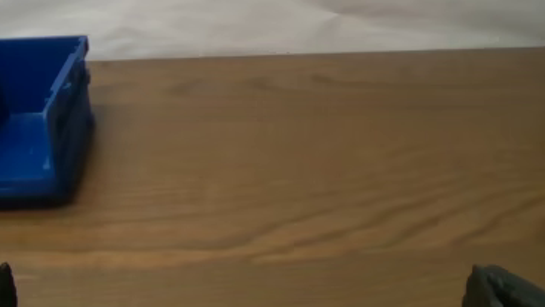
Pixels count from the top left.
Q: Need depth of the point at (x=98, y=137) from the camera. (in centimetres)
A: 44.5 cm.
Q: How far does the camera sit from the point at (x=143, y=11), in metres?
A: 0.555 m.
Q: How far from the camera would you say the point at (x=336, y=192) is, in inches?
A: 15.6 in.
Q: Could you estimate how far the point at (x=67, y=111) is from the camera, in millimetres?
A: 367 mm.
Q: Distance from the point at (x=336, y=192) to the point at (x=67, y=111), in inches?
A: 8.7 in.
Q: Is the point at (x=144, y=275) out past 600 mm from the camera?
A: No.
